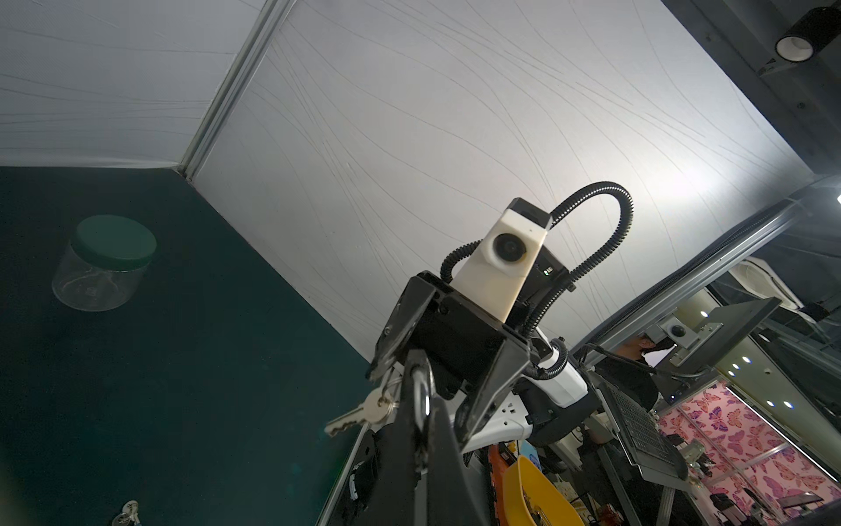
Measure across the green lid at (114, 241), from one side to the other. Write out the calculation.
Physical span: about 7.8 cm
Opposite edges: (105, 269), (122, 217)
Apparent span = sqrt((122 - 105)^2 + (269 - 217)^2) = 55 px
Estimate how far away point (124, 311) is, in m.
0.451
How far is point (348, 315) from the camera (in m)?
0.809
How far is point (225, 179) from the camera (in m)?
0.786
